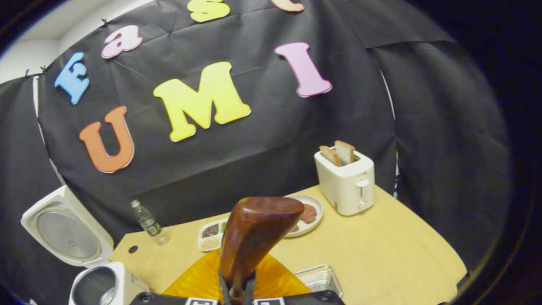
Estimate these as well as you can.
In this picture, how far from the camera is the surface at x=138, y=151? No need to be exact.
65 centimetres
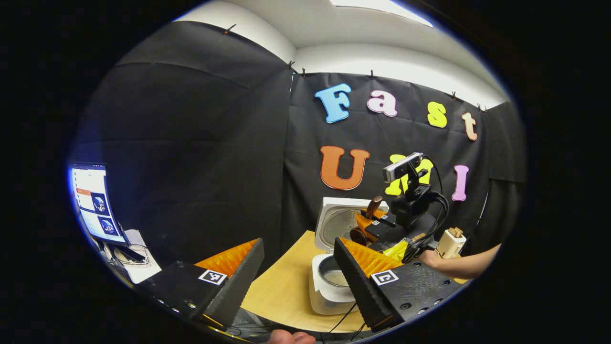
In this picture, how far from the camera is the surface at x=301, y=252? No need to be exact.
62 centimetres
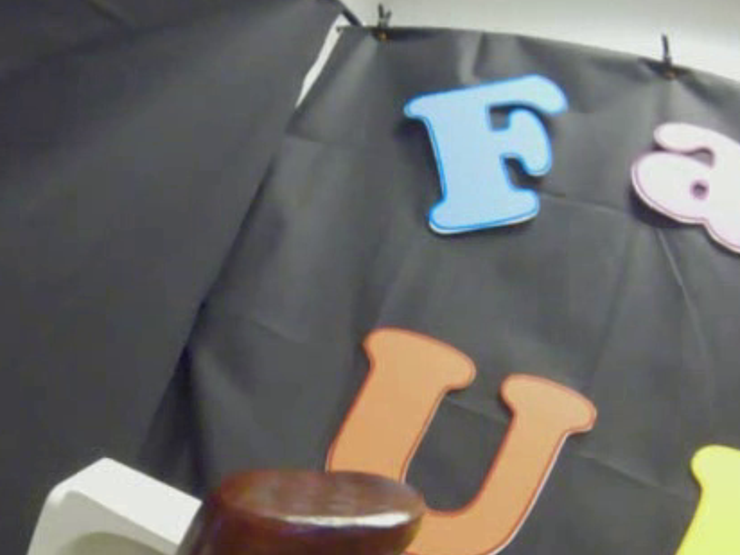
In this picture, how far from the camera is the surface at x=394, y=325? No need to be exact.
78 centimetres
